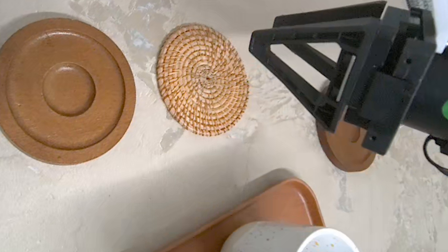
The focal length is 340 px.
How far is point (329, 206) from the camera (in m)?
0.395
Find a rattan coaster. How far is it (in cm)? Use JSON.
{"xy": [202, 77], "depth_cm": 33.5}
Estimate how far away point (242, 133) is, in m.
0.351
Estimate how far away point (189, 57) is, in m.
0.330
